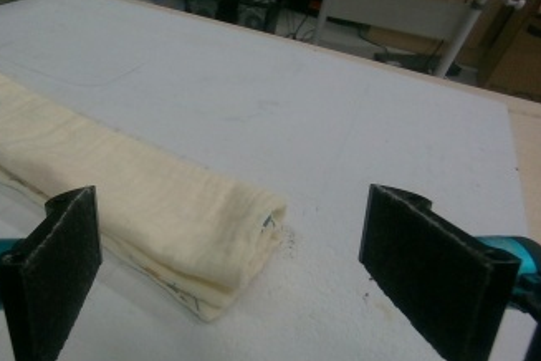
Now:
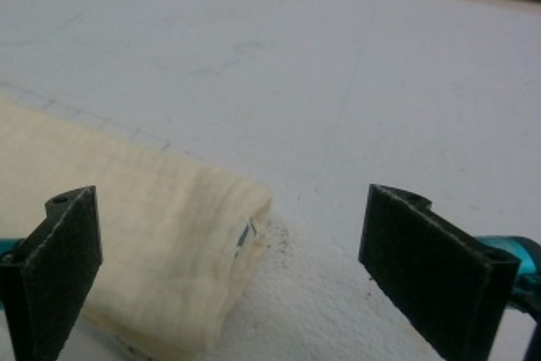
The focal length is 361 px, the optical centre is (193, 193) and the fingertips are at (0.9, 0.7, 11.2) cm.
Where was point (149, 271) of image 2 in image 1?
[198, 242]
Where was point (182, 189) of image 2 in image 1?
[223, 195]
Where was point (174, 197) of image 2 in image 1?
[217, 200]
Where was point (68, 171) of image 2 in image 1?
[141, 174]
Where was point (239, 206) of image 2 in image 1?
[265, 203]
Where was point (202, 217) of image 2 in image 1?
[238, 211]
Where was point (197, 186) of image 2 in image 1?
[234, 193]
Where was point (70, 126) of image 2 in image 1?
[141, 145]
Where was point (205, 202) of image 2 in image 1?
[240, 202]
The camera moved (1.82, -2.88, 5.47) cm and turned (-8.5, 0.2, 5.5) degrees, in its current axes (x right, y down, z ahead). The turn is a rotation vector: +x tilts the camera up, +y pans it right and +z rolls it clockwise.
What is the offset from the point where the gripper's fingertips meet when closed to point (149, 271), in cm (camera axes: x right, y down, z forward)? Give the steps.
Match in image 1: (198, 242)
Lens distortion: small
With the camera's turn undone = (198, 242) rotated by (8.5, -0.2, -5.5) degrees = (199, 188)
Shift in y = 188 - 271 = -83 px
Pixels from centre = 188 - 193 = -5 px
Depth = (focal length * move down - pixels from centre * move ahead) / shift = (361 * (-2.88) - (-5) * 5.47) / (-83) = (-1039.68 - (-27.35)) / (-83) = -1012.33 / (-83) = 12.2 cm
Right of the camera = (x - centre x) * depth / focal length = (149 - 193) * 12.2 / 361 = -1.5 cm
Down from the camera = (y - centre y) * depth / focal length = (271 - 193) * 12.2 / 361 = 2.6 cm
From the fingertips = (right, down, depth) - fingertips = (-1.5, 2.6, 12.2) - (0.9, 0.7, 11.2) = (-2.4, 1.9, 1.0) cm
Is that point where the fingertips would close? no
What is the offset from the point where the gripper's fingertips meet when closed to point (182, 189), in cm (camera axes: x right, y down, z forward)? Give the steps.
Match in image 1: (223, 195)
Lens distortion: small
With the camera's turn undone = (223, 195) rotated by (8.5, -0.2, -5.5) degrees = (220, 138)
Shift in y = 138 - 189 = -51 px
Pixels from centre = 138 - 193 = -55 px
Depth = (focal length * move down - pixels from centre * move ahead) / shift = (361 * (-2.88) - (-55) * 5.47) / (-51) = (-1039.68 - (-300.85)) / (-51) = -738.83 / (-51) = 14.5 cm
Right of the camera = (x - centre x) * depth / focal length = (182 - 193) * 14.5 / 361 = -0.4 cm
Down from the camera = (y - centre y) * depth / focal length = (189 - 193) * 14.5 / 361 = -0.2 cm
From the fingertips = (right, down, depth) - fingertips = (-0.4, -0.2, 14.5) - (0.9, 0.7, 11.2) = (-1.3, -0.9, 3.3) cm
Is that point where the fingertips would close? no
